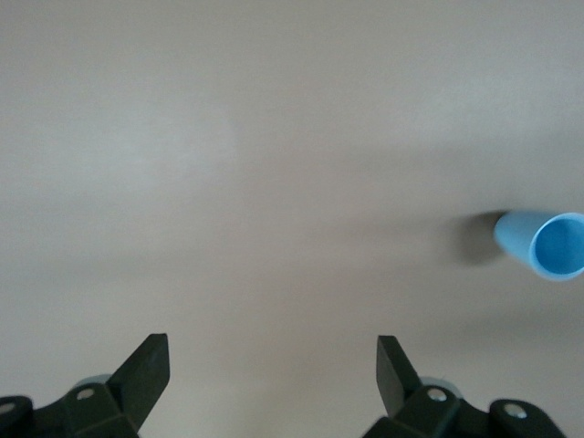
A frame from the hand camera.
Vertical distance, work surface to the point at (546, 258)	5.1cm.
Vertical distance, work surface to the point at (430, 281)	0.0cm.
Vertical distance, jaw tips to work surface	35.0cm.
